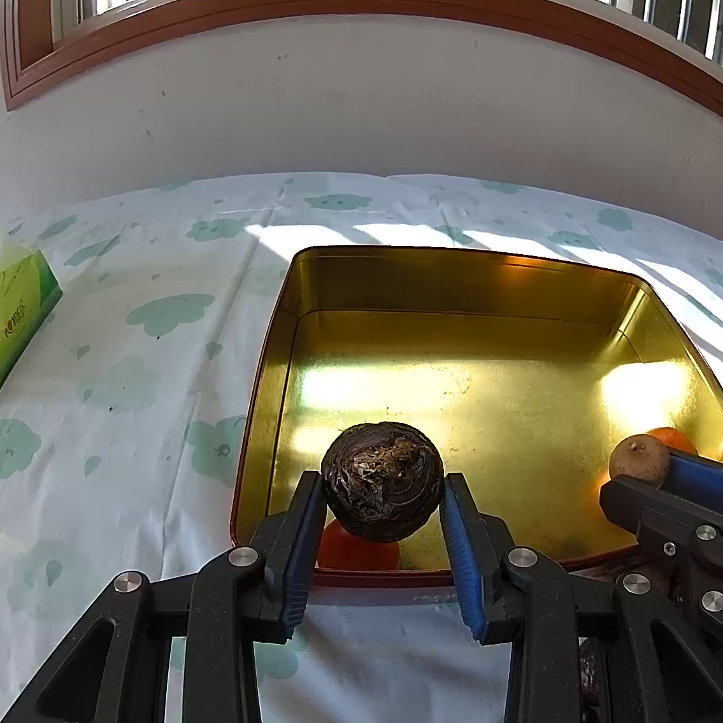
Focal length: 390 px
If you walked around to the far side and faced the camera, would the dark wrinkled passion fruit near (380, 471) be on your right or left relative to the round fruit near (639, 456)?
(1) left (2) right
(2)
Which side of the dark wrinkled passion fruit near (380, 471), left or right from the camera's view, is nearer to the round fruit near (639, 456) for a hand to reach in?
(1) right (2) left
(1)
If this photo were printed and then turned round through a half circle, which side would the blemished orange near (671, 436) be on, left or right?
(1) left (2) right
(1)
